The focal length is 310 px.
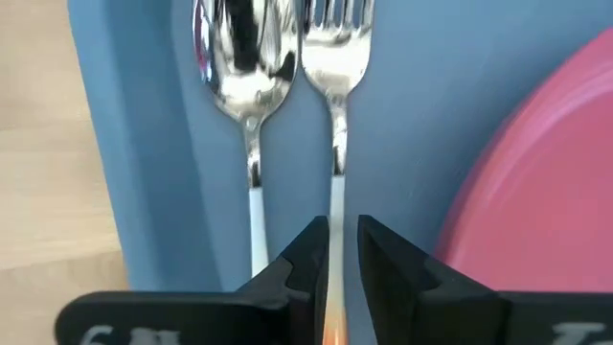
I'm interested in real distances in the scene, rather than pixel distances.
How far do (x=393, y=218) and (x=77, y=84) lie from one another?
0.123 metres

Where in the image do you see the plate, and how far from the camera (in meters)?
[546,182], 0.121 meters

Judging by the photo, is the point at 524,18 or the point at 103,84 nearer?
the point at 103,84

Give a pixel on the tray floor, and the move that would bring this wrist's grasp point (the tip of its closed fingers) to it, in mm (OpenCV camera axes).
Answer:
[412, 114], offset (29, -42, 8)

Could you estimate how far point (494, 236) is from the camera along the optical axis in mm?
121

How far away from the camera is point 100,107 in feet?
0.294

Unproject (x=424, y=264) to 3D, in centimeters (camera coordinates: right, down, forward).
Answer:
(2.6, 2.0, 6.9)

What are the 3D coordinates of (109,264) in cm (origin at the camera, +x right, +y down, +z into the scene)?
(-7.3, 3.3, 11.2)

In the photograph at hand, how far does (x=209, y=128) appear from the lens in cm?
11.0

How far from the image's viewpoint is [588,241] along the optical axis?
12.8 cm

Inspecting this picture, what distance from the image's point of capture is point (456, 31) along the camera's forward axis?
116 millimetres

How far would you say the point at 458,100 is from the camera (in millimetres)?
119

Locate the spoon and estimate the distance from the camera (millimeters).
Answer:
(242,66), 102 millimeters

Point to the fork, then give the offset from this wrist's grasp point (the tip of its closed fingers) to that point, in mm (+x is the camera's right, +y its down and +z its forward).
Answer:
(334,53), offset (-1, -62, -2)

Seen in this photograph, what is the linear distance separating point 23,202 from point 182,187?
56mm

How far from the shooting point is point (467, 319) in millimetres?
41

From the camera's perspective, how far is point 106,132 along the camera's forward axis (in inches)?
3.58

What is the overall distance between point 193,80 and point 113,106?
2.8cm
